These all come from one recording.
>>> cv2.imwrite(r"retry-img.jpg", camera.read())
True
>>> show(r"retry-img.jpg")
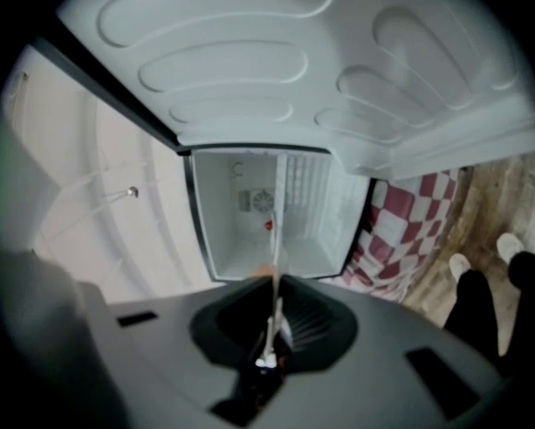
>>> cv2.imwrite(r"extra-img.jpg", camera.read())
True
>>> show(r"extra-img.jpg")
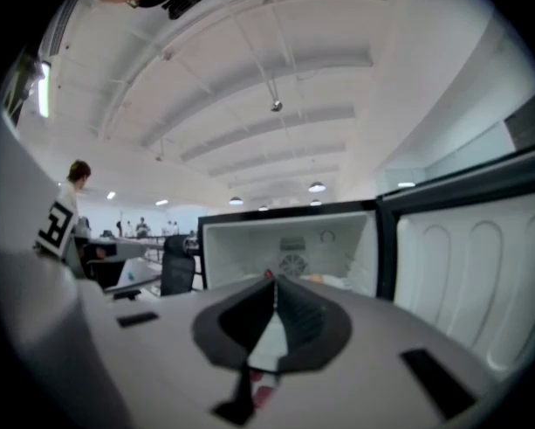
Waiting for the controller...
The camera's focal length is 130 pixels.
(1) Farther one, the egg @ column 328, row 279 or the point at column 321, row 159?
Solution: the point at column 321, row 159
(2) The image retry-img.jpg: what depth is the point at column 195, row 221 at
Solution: 29.7 cm
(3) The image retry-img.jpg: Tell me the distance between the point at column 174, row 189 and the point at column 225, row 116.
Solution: 372.6 cm
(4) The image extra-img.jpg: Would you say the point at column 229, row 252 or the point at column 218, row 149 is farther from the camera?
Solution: the point at column 218, row 149
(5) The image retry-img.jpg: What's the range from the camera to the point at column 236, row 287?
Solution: 8.0 cm
